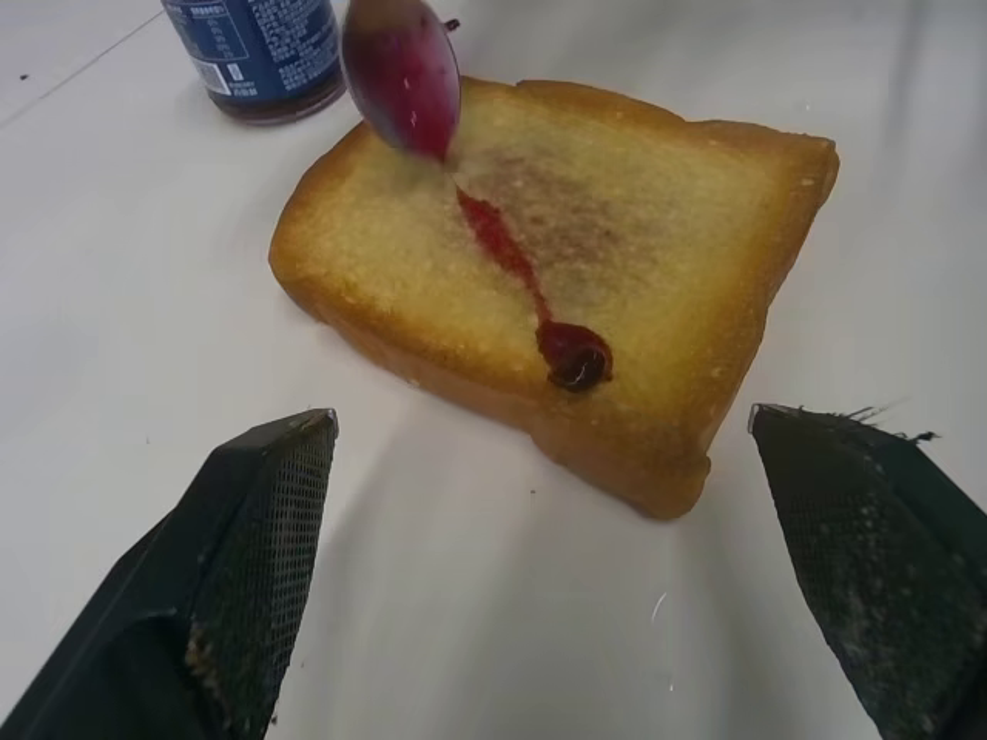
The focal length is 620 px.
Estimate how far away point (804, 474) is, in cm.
8.5
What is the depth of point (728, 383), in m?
0.13
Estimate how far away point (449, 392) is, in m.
0.15
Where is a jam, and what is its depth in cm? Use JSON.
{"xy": [577, 355], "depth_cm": 13.2}
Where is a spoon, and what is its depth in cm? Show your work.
Location: (398, 60)
Edge pixels: (347, 80), (458, 80)
Apparent span = 458 - 347 = 111 px
True span ~ 2.7 cm
Depth = focal length * true span / apparent span = 620 * 2.7 / 111 = 15.1 cm
